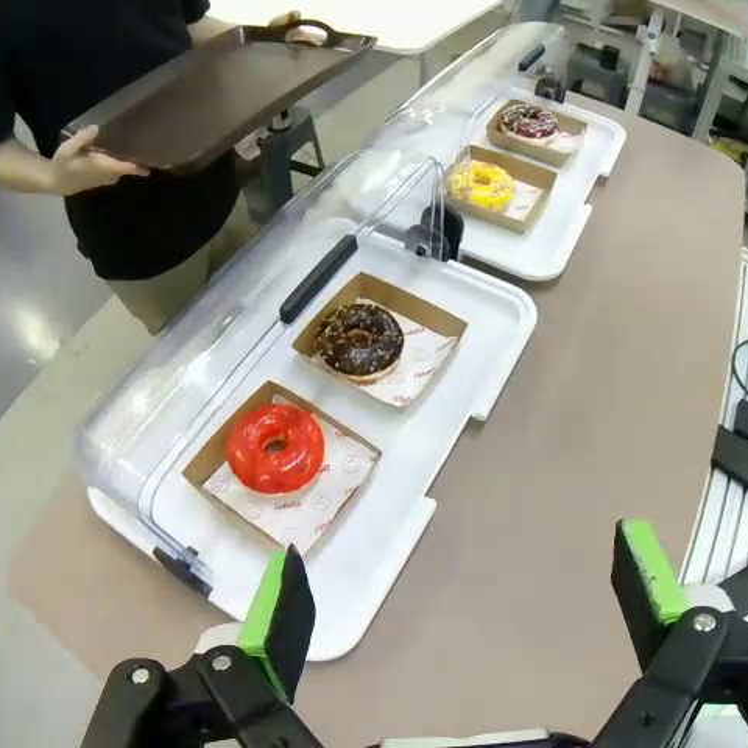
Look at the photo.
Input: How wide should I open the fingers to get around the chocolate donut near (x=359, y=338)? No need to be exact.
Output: ~87 millimeters
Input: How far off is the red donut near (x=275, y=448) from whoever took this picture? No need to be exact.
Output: ~515 millimeters
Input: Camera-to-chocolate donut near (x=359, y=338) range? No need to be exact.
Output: ~585 millimeters
